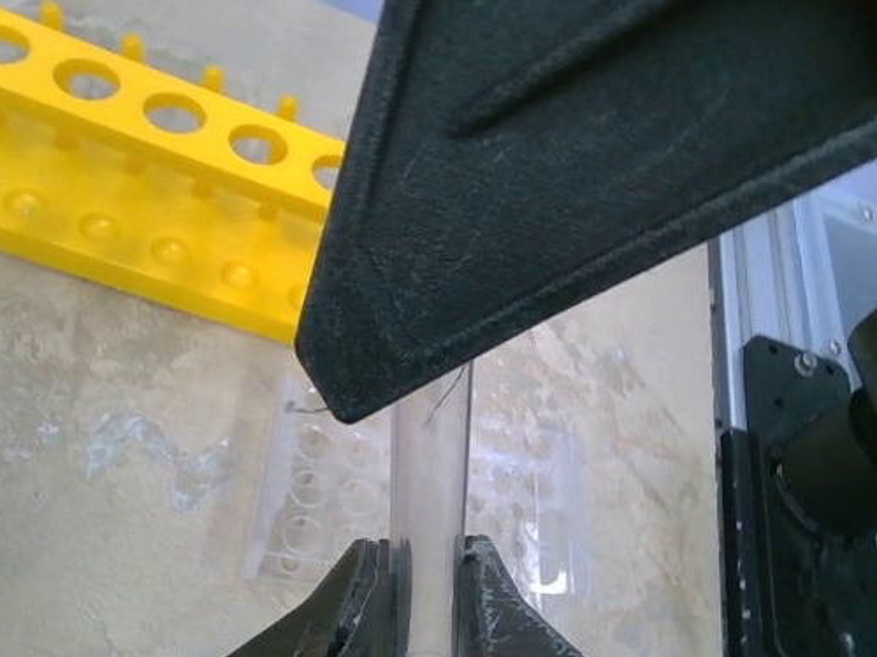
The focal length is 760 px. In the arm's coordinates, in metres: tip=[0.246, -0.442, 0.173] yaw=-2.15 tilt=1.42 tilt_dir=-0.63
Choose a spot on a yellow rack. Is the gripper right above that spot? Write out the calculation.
Yellow rack: pixel (85, 162)
Spot straight below the gripper: (427, 556)
Gap right in the picture ≈ -0.136 m
Gap up in the picture ≈ 0.234 m
Picture right, in the arm's axes = (cos(yaw), sin(yaw)) = (cos(-2.15), sin(-2.15)) = (-0.547, -0.837)
Picture up, in the arm's axes = (-sin(yaw), cos(yaw)) = (0.837, -0.547)
Move = gap right × picture right + gap up × picture up = -0.136 × (-0.547, -0.837) + 0.234 × (0.837, -0.547) = (0.270, -0.014) m
Target = tip + move = (0.246, -0.442) + (0.270, -0.014) = (0.516, -0.456) m
Distance to move = √(0.270² + (-0.014)²) = 0.270 m
Lined up (within 0.02 m)? 0.270 ≥ 0.02, so no
